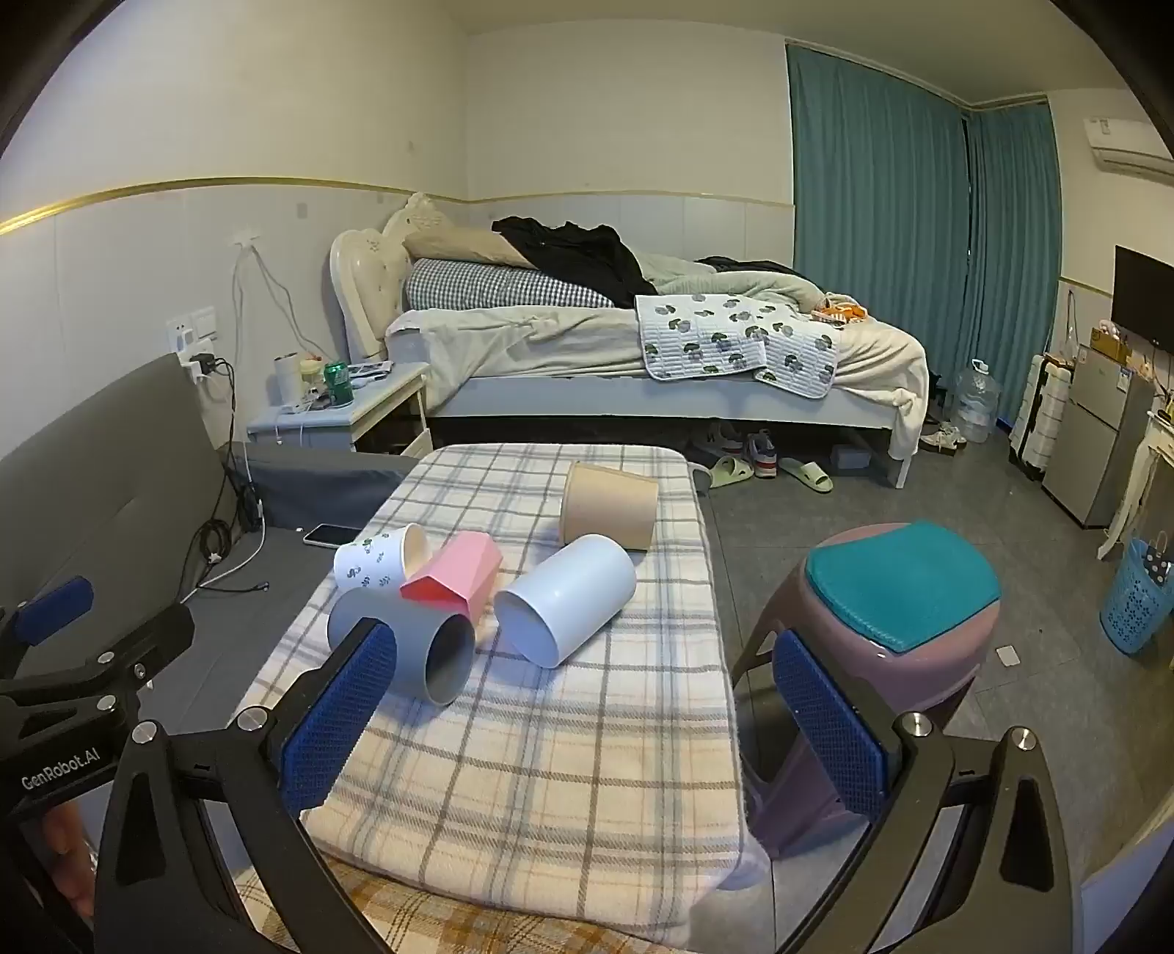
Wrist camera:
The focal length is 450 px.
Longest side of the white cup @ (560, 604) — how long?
Roughly 118 mm.

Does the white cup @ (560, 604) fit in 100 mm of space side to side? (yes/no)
Yes.

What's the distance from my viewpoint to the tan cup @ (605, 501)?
Roughly 420 mm.

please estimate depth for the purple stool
Roughly 356 mm.

